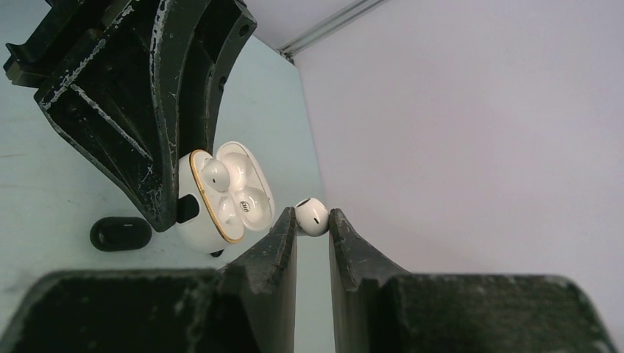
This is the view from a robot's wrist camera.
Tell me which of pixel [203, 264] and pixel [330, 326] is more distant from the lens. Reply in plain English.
pixel [330, 326]
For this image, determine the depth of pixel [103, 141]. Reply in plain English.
6.4 in, roughly.
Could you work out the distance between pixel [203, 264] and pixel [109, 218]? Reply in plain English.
About 5.9 in.
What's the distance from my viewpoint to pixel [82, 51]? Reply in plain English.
5.5 in.
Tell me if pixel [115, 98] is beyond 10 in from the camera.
nope
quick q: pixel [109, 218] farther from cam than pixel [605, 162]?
nope
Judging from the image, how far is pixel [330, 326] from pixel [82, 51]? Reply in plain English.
26.7 in
